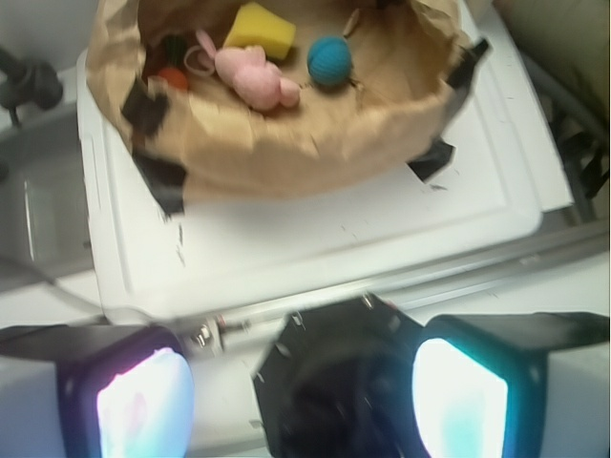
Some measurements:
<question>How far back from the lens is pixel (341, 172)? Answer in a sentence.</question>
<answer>In camera coordinates, pixel (341, 172) has a depth of 19.4 centimeters.</answer>
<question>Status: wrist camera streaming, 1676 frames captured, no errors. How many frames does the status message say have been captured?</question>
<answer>1676 frames</answer>
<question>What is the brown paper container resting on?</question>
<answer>A white tray or lid</answer>
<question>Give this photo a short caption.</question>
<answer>Small toys in a brown paper container</answer>
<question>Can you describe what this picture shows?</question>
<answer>Seen from above, a brown paper container holds a pink stuffed toy, a blue ball, a yellow block and other small items, with two glowing gripper fingers in the foreground.</answer>
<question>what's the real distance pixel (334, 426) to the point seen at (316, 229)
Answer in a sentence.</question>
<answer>A string stretched from pixel (334, 426) to the point seen at (316, 229) would measure 15.4 centimeters.</answer>
